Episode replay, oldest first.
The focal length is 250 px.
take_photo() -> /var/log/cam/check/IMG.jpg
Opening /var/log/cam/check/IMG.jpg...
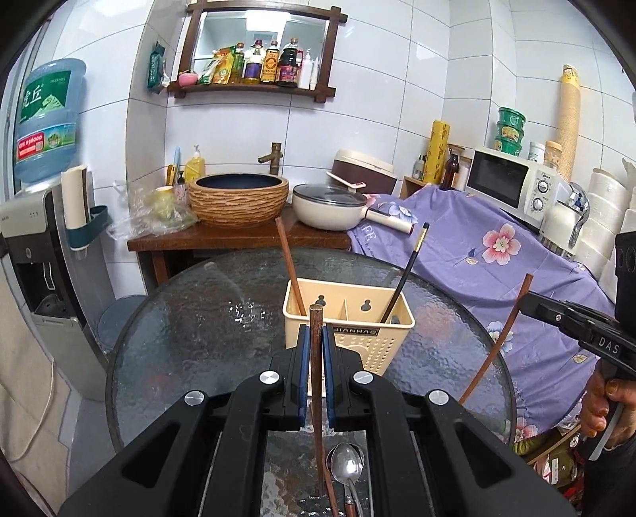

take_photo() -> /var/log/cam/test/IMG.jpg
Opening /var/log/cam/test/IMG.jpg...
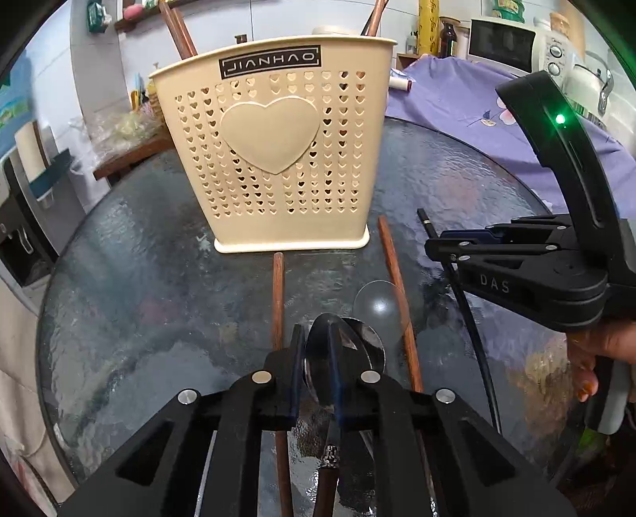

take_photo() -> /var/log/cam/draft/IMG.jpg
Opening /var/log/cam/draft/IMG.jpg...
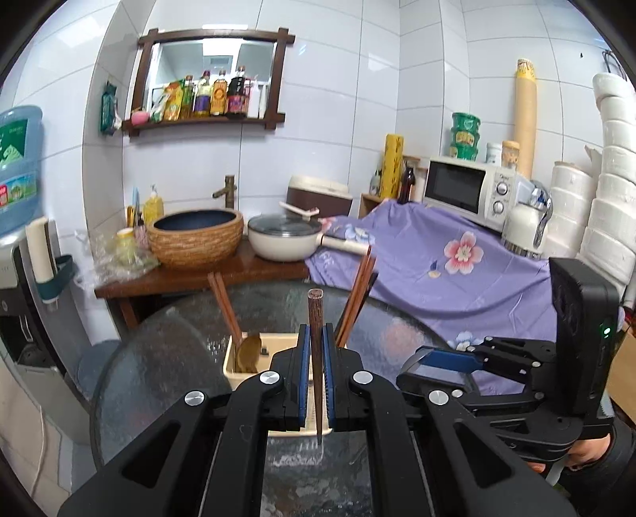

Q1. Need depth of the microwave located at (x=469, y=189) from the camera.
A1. roughly 82.3cm

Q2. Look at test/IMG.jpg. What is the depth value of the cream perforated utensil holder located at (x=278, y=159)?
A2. roughly 13.7cm

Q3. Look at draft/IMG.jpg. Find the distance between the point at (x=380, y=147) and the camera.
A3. roughly 129.2cm

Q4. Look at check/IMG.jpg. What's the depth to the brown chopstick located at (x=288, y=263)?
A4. roughly 28.7cm

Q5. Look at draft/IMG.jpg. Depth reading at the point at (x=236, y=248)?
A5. roughly 96.6cm

